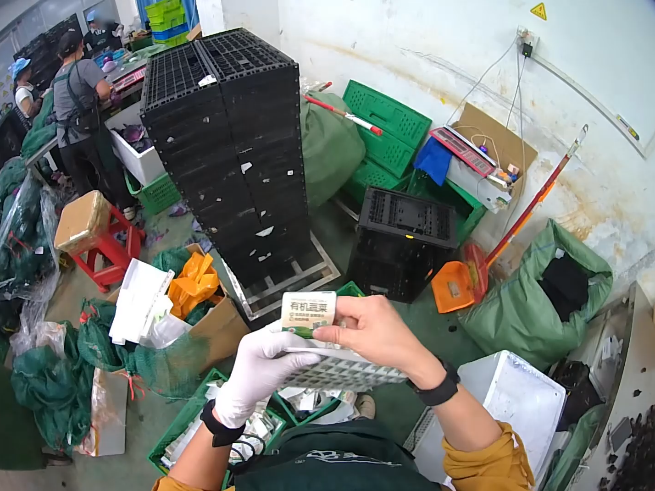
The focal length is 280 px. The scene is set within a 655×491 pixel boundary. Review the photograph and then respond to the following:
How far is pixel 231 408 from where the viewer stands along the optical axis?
0.269 meters

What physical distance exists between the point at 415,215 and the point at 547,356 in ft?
3.298

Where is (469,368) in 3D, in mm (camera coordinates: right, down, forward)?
(568, 473, 933)

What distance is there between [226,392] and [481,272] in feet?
4.755

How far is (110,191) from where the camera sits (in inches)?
69.56

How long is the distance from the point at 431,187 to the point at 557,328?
1137 millimetres

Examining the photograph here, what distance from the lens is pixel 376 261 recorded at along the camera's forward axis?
1629 mm

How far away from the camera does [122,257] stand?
4.411 ft

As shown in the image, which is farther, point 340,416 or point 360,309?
point 340,416

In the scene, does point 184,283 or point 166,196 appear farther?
point 166,196

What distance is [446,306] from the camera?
153.0 centimetres

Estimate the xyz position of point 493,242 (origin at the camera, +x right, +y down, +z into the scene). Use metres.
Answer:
(1.050, -0.038, 1.567)

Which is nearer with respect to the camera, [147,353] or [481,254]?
[147,353]

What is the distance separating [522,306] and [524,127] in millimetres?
820

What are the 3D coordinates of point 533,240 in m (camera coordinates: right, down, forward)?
(1.010, -0.044, 1.109)

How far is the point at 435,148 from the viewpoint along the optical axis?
1.179 meters

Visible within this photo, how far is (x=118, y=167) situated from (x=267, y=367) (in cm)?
219.7

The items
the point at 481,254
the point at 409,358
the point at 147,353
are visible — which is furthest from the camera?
the point at 481,254

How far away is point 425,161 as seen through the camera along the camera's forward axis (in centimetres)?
127.1

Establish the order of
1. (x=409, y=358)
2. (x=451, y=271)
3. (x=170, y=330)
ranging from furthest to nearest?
1. (x=451, y=271)
2. (x=170, y=330)
3. (x=409, y=358)

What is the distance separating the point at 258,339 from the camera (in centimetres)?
28.6

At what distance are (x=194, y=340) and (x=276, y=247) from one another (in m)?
0.547

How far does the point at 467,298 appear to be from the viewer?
61.60 inches
